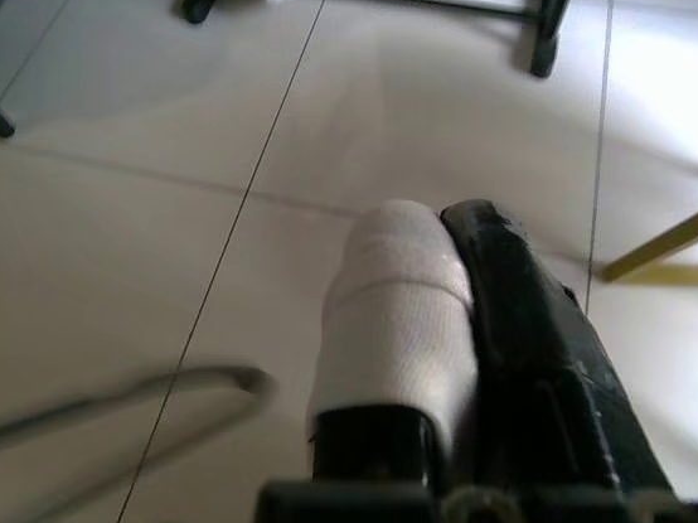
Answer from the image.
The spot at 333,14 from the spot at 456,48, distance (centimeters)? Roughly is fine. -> 25
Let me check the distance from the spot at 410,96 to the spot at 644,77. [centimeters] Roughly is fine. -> 41
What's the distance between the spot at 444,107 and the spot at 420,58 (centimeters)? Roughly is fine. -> 12
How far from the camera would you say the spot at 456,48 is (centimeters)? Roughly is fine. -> 92
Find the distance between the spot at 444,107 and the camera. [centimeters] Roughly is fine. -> 88
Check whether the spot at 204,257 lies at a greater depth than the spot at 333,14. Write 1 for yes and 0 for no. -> 0
